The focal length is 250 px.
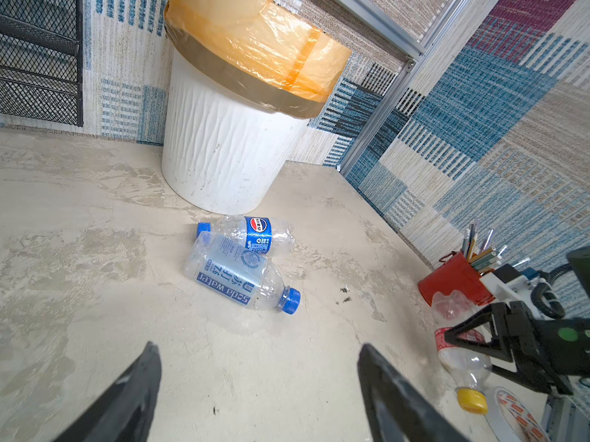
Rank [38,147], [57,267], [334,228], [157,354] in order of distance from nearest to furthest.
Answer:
[157,354], [57,267], [38,147], [334,228]

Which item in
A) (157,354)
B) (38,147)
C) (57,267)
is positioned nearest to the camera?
(157,354)

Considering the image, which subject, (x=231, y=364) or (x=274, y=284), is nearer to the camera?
(x=231, y=364)

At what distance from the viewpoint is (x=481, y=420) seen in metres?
0.44

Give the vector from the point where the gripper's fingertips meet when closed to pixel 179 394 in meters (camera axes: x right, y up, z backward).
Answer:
(-0.102, -0.114, -0.144)

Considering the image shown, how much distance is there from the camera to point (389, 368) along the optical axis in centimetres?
8.3

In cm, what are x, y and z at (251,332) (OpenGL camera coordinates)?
(-6.0, -13.6, -32.4)

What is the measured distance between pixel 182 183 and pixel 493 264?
563 mm

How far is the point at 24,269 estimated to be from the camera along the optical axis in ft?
0.75

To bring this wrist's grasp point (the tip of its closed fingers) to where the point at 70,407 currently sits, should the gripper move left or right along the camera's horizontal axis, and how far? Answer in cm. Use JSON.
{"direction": "left", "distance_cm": 17.5}

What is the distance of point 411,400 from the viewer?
0.07 meters

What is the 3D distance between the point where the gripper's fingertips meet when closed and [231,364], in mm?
226

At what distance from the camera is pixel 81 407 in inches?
7.58

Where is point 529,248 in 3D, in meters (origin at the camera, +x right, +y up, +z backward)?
(0.508, -0.054, -0.633)

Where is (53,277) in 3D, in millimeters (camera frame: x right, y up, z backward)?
(-266, -59, -238)

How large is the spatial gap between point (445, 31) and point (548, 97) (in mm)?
288

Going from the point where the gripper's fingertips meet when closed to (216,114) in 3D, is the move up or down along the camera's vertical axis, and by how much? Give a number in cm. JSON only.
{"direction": "up", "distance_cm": 18.5}

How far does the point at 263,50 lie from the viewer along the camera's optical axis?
27.3cm

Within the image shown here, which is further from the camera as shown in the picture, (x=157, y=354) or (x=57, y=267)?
(x=57, y=267)

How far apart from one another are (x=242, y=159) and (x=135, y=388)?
0.33 m

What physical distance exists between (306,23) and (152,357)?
319mm

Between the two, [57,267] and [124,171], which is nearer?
[57,267]

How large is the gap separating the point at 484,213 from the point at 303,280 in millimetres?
521

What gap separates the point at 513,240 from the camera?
2.140 feet

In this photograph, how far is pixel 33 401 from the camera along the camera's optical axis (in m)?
0.18

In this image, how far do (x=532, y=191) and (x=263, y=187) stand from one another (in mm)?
597

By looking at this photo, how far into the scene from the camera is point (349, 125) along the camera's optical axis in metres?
0.83
